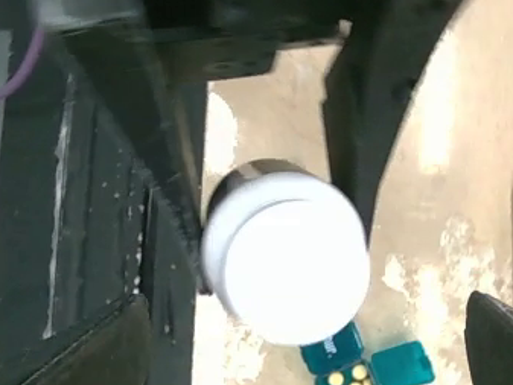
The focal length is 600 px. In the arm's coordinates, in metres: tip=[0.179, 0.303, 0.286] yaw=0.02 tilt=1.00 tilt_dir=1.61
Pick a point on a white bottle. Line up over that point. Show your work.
White bottle: pixel (285, 244)
Spot straight below the gripper: (307, 306)
Offset right in the image: about -0.006 m
Offset up in the image: about 0.016 m
Image right, in the arm's axes = (cos(yaw), sin(yaw)) = (cos(0.02), sin(0.02)) = (1.000, 0.020)
Image up, in the arm's axes = (-sin(yaw), cos(yaw)) = (-0.020, 1.000)
Move = offset right * image right + offset up * image up = -0.006 * (1.000, 0.020) + 0.016 * (-0.020, 1.000) = (-0.006, 0.016) m
Goal = tip + move = (0.179, 0.303) + (-0.006, 0.016) = (0.173, 0.319) m
Length of the move = sqrt((-0.006)^2 + 0.016^2) = 0.017 m
Lined up before the move (within 0.02 m)? 0.017 < 0.02, so yes
